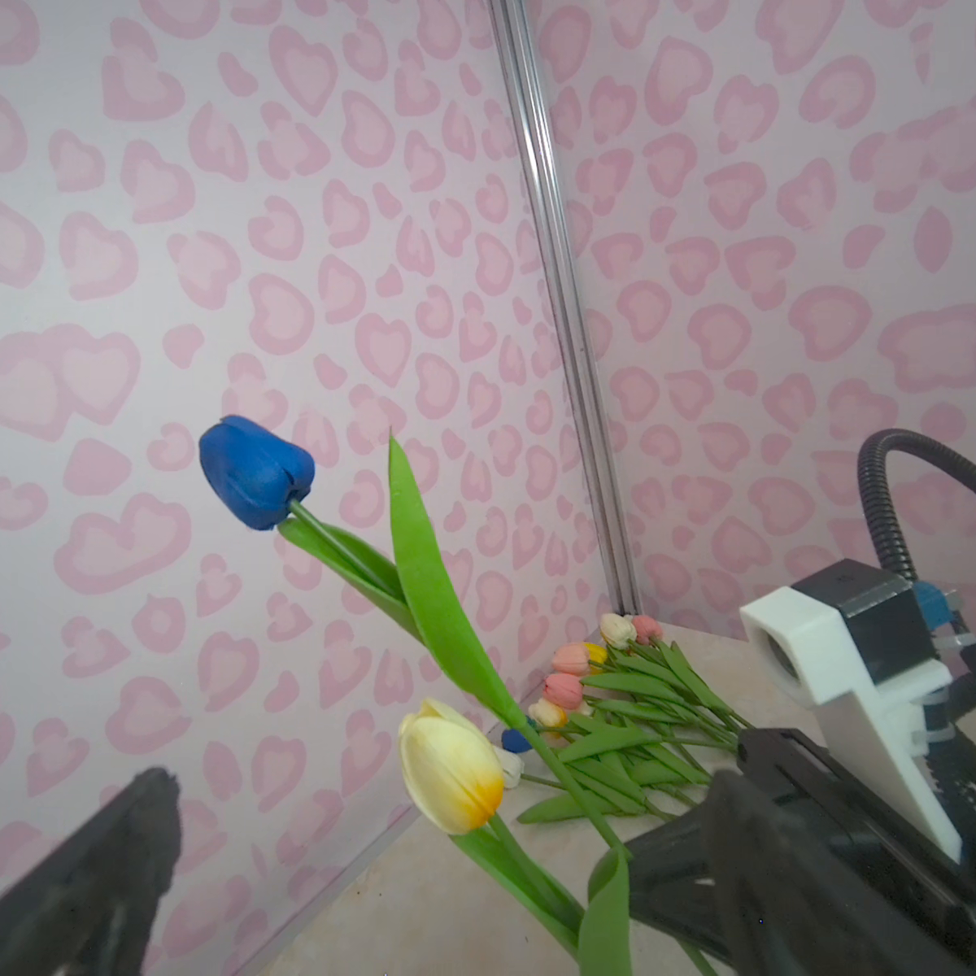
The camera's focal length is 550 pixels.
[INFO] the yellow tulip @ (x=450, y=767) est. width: 4.4 cm.
